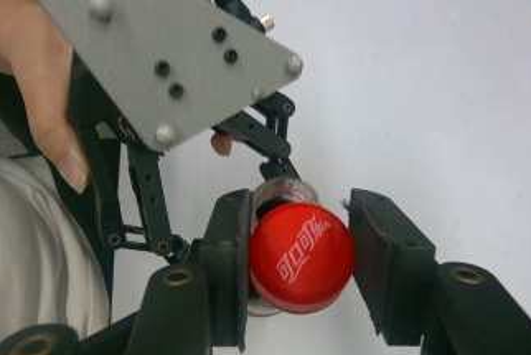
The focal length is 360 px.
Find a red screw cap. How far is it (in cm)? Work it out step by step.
Location: (302, 256)
Endpoints: (301, 203), (301, 312)
Span in pixels = 312 − 203 = 109 px
Real span ≈ 2.8 cm
Distance = focal length × real span / span in pixels = 360 × 2.8 / 109 = 9.2 cm
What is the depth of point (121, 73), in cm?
10.4
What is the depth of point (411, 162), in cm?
35.3
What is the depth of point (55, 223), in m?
0.360
